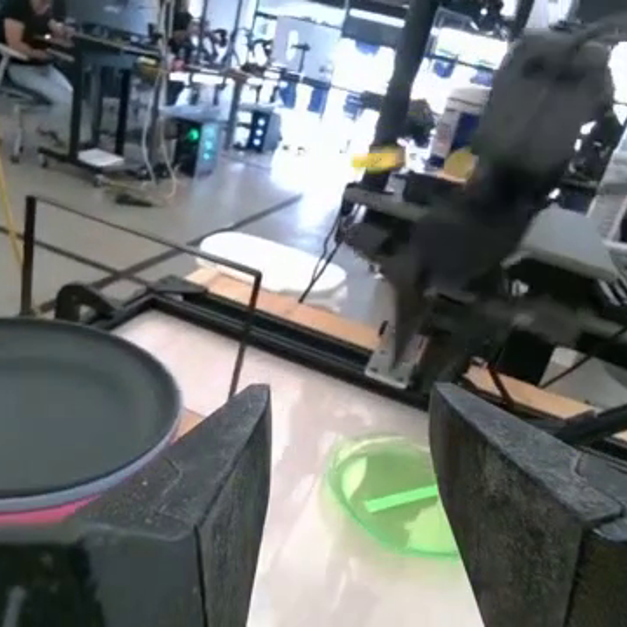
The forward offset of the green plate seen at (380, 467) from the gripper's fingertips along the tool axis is 35.3 centimetres.
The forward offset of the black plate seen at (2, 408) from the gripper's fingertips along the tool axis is 25.1 centimetres.
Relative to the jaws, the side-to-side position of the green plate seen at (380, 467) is 6.2 centimetres right.
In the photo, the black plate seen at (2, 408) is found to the left of the gripper.
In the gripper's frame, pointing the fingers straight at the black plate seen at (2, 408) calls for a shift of 22.2 centimetres left and 13.8 centimetres down.
